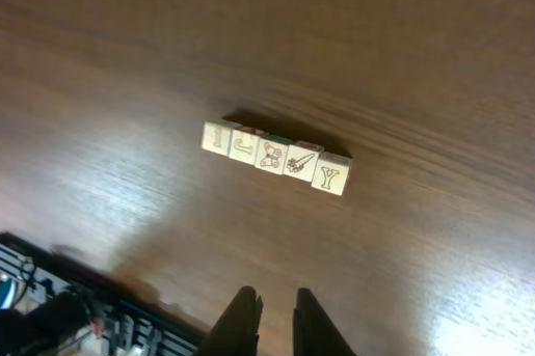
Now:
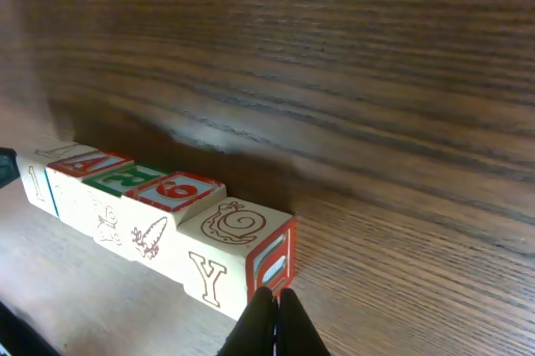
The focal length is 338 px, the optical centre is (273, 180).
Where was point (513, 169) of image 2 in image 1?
[428, 147]
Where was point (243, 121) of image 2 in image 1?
[341, 123]
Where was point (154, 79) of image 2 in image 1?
[298, 99]
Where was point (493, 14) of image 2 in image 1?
[428, 107]
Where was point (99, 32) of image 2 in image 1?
[270, 73]
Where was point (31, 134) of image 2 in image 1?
[177, 110]
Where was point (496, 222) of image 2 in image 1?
[422, 162]
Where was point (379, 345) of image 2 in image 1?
[378, 210]
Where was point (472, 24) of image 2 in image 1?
[423, 108]
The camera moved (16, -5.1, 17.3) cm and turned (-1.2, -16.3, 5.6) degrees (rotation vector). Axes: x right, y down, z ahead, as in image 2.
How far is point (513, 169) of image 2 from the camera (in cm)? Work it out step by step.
Match in image 1: (428, 147)
Lens distortion: small
Without the rotation = (428, 147) rotated by (1.2, 16.3, -5.6) degrees = (561, 109)
Disparity in y = 109 - 169 = -60 px
Pixels from centre = 109 - 180 = -71 px
Depth = (focal length * move down - pixels from centre * move ahead) / disparity = (338 * (-5.1) - (-71) * 17.3) / (-60) = (-1723.8 - (-1228.3)) / (-60) = -495.5 / (-60) = 8.3 cm
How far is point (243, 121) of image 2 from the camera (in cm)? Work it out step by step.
Match in image 1: (341, 123)
Lens distortion: small
Without the rotation = (341, 123) rotated by (1.2, 16.3, -5.6) degrees = (443, 97)
Disparity in x = 443 - 243 = 200 px
Pixels from centre = 443 - 273 = 170 px
Depth = (focal length * move right - pixels from centre * move ahead) / disparity = (338 * 16 - 170 * 17.3) / 200 = (5408 - 2941) / 200 = 2467 / 200 = 12.3 cm
